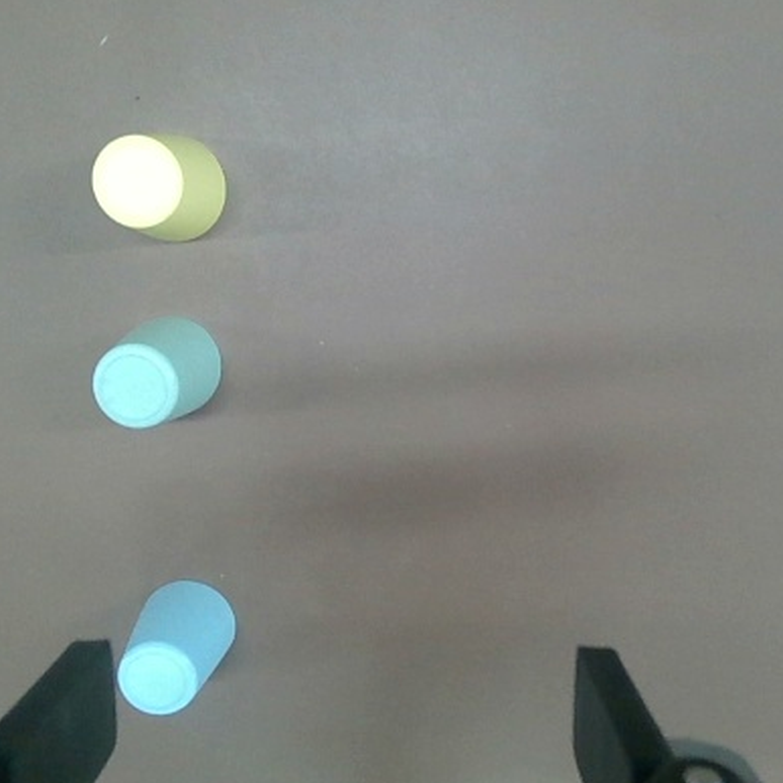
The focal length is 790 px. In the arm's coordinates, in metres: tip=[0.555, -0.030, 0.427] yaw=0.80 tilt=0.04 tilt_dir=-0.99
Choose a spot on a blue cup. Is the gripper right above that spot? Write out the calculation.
Blue cup: pixel (185, 630)
Where the gripper would land: (388, 369)
Gap right in the picture ≈ -0.150 m
Gap up in the picture ≈ -0.182 m
Picture right, in the arm's axes = (cos(yaw), sin(yaw)) = (cos(0.80), sin(0.80)) = (0.697, 0.717)
Picture up, in the arm's axes = (-sin(yaw), cos(yaw)) = (-0.717, 0.697)
Move = gap right × picture right + gap up × picture up = -0.150 × (0.697, 0.717) + (-0.182) × (-0.717, 0.697) = (0.026, -0.234) m
Goal = tip + move = (0.555, -0.030) + (0.026, -0.234) = (0.581, -0.264) m
Distance to move = √(0.026² + (-0.234)²) = 0.235 m
Lined up (within 0.02 m)? 0.235 ≥ 0.02, so no
